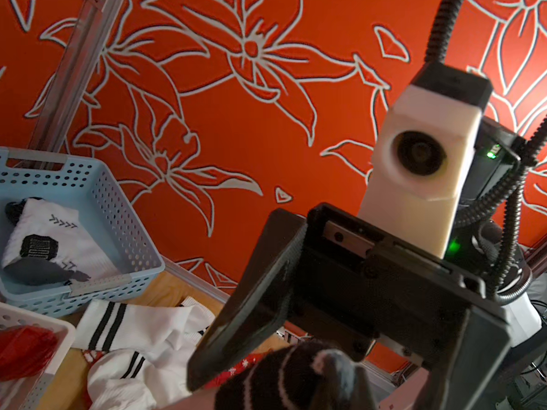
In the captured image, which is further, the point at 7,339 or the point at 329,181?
the point at 329,181

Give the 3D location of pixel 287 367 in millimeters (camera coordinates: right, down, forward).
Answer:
(5, 43, 88)

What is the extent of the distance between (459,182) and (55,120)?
78.0cm

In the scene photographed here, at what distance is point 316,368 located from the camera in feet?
0.276

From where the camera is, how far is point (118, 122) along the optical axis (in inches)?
28.63

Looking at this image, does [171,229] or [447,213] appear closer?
[447,213]

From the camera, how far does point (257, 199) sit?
732 mm

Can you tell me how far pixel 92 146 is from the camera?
75.8 cm

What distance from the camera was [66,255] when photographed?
0.615 m

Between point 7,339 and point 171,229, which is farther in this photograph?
point 171,229

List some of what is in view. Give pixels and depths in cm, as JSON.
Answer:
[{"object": "white sock", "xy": [53, 247], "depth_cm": 60.8}, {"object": "blue basket", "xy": [120, 209], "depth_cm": 70.1}]

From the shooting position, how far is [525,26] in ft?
1.664

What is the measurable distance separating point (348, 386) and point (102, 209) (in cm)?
75.1

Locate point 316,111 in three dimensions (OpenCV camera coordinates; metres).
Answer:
(0.093, -0.180, 0.635)

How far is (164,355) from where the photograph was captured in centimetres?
54.8

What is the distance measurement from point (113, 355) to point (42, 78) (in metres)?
0.477

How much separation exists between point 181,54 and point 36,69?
23.1 cm

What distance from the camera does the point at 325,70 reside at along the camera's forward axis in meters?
0.603
